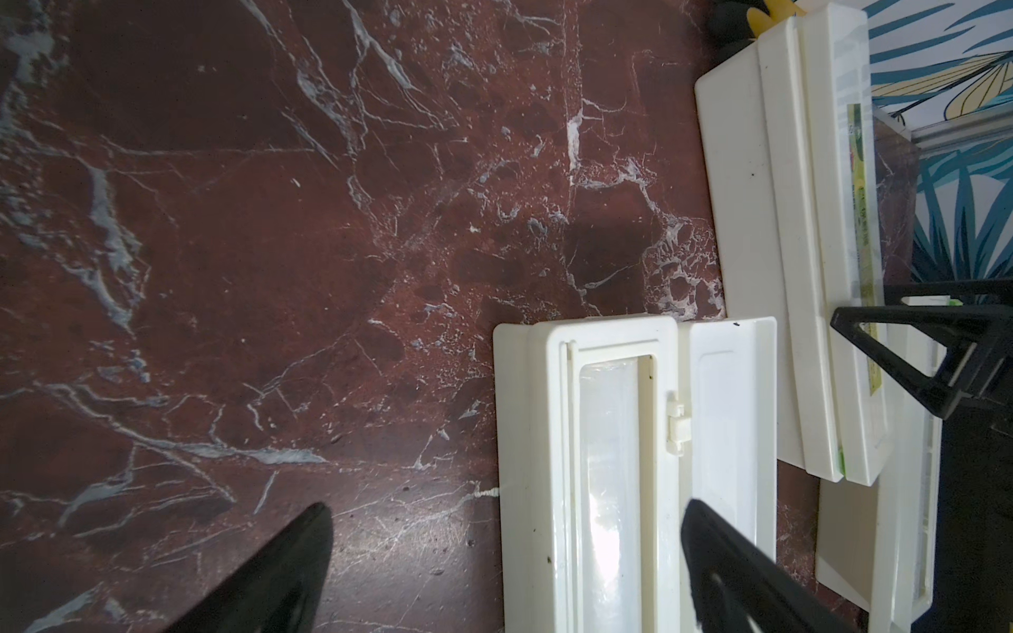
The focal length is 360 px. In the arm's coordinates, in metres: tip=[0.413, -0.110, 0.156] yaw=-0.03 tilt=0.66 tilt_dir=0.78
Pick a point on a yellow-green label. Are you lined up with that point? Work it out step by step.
Yellow-green label: at (867, 284)
Where the gripper would land if lowered vertically: (399, 403)
Offset right in the picture ≈ 0.318 m
Offset up in the picture ≈ 0.071 m
Picture right, in the arm's axes = (cos(yaw), sin(yaw)) = (cos(-0.03), sin(-0.03)) = (1.000, -0.030)
Picture up, in the arm's axes = (-sin(yaw), cos(yaw)) = (0.030, 1.000)
Move = offset right * picture right + offset up * picture up = 0.318 * (1.000, -0.030) + 0.071 * (0.030, 1.000) = (0.320, 0.061) m
New position = tip + move = (0.413, -0.110) + (0.320, 0.061) = (0.733, -0.049) m
Length of the move = sqrt(0.320^2 + 0.061^2) = 0.326 m
Lined up (within 0.02 m)? 0.326 >= 0.02, so no
